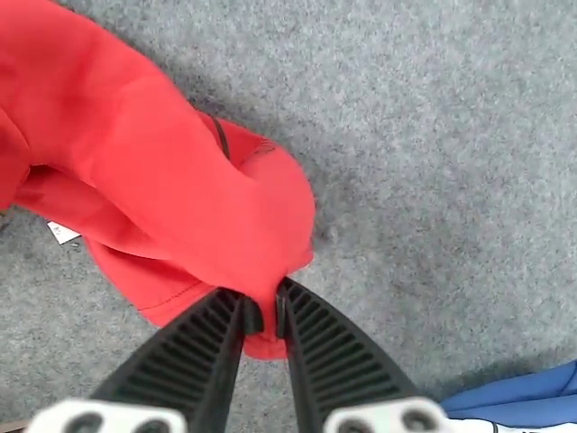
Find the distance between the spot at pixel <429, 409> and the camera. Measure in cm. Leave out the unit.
7.5
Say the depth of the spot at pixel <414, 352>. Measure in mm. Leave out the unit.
317
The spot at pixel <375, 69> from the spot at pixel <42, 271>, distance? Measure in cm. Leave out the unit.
25.1
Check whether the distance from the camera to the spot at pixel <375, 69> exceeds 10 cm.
Yep.
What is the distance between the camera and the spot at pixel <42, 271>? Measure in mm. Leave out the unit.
250
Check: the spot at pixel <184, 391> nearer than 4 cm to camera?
Nope.
